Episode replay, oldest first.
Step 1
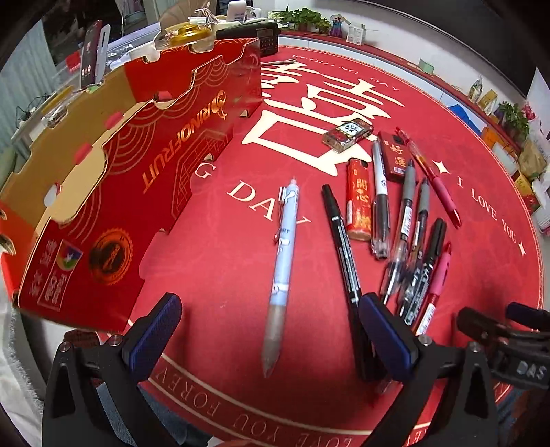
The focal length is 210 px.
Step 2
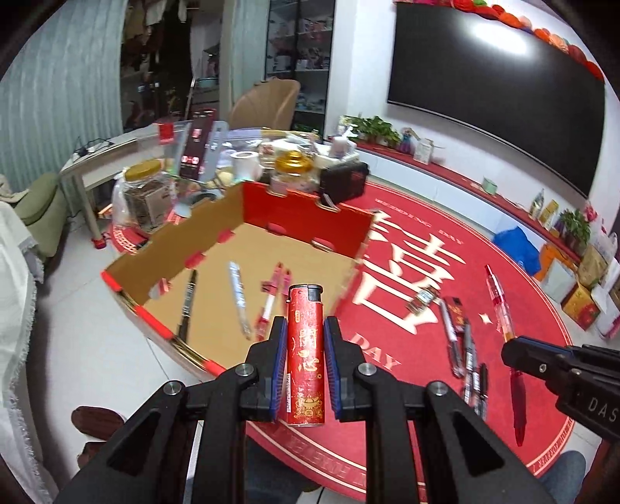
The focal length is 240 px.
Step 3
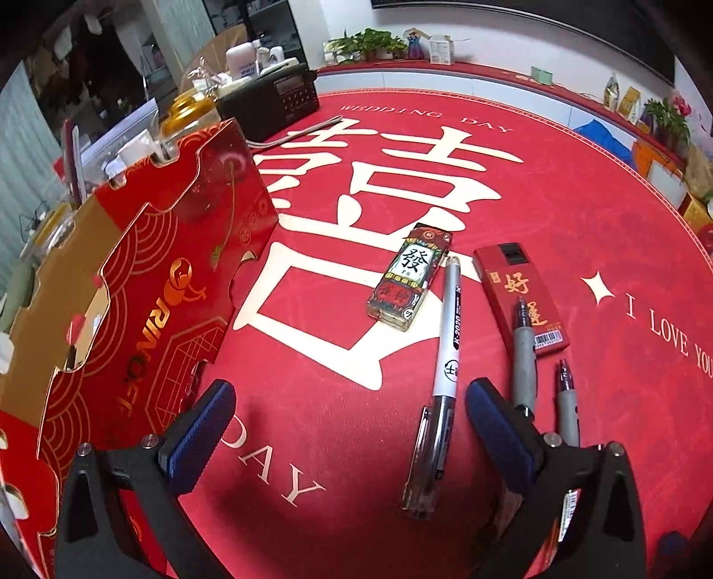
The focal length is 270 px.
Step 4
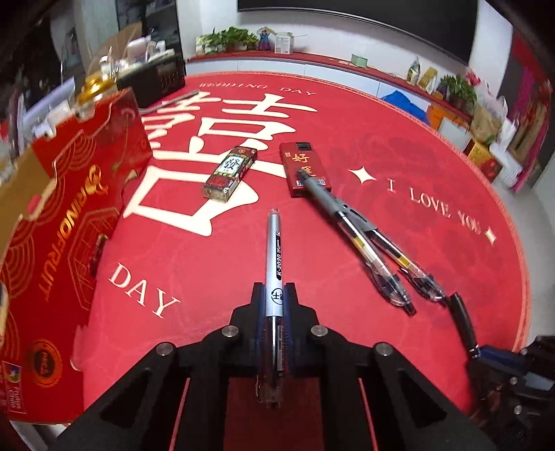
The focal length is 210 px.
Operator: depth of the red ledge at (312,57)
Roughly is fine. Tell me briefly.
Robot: Looks like 1162 millimetres.
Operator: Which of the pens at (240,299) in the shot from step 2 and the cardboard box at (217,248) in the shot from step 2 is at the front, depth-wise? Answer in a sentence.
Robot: The pens are nearer.
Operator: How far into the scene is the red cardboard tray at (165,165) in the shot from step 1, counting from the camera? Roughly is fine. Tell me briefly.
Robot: Approximately 117 millimetres.
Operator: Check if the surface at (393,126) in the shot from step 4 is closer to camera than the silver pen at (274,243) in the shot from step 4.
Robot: No.
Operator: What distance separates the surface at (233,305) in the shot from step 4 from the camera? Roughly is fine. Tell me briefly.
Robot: Roughly 124 millimetres.
